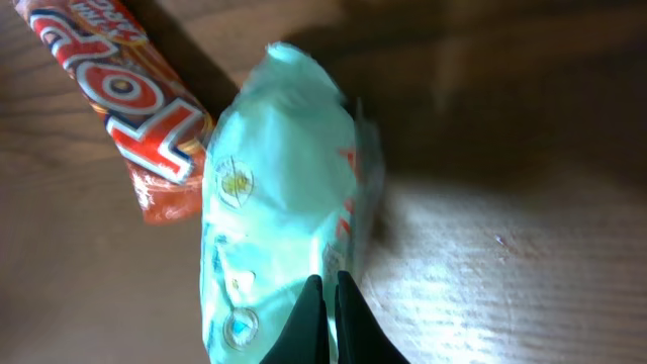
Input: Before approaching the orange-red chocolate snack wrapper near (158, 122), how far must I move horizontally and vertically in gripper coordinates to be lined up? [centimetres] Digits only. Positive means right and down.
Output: -6, -4
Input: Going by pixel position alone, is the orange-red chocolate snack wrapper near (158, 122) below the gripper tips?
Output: no
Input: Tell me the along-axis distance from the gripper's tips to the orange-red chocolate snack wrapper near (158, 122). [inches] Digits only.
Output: 2
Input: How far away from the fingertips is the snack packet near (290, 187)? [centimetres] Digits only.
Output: 3
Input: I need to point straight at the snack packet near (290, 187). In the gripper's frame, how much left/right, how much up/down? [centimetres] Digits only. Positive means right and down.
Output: -1, -3
